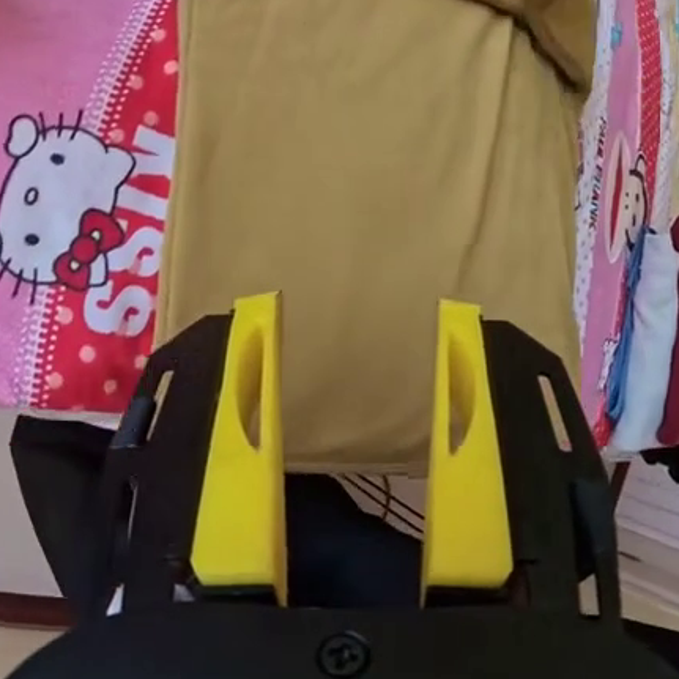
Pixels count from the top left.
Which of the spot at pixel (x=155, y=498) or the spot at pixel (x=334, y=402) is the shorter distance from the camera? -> The spot at pixel (x=155, y=498)
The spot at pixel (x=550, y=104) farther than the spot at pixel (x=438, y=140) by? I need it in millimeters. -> Approximately 80 millimeters
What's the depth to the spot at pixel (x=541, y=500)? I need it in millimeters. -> Approximately 71 millimeters
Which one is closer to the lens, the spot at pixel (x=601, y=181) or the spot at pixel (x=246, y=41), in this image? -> The spot at pixel (x=246, y=41)
